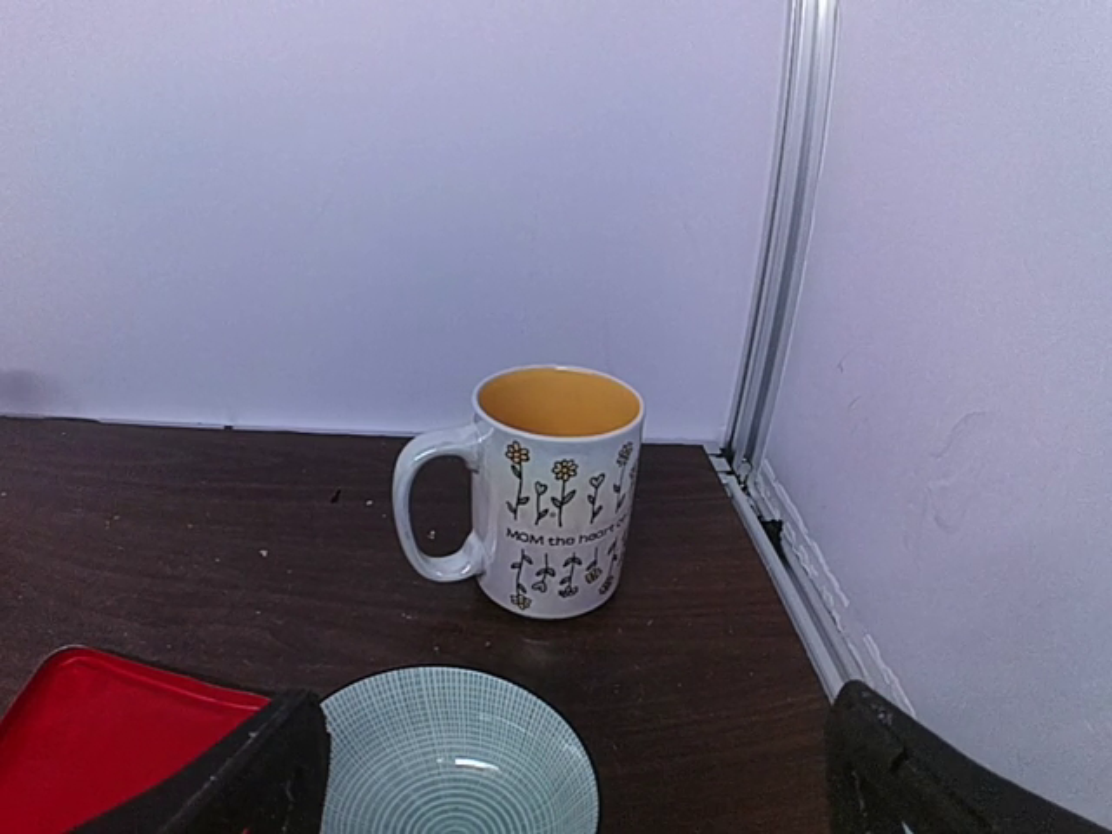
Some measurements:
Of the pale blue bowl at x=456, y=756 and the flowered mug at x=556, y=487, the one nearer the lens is the pale blue bowl.
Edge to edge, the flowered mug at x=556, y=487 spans 5 in.
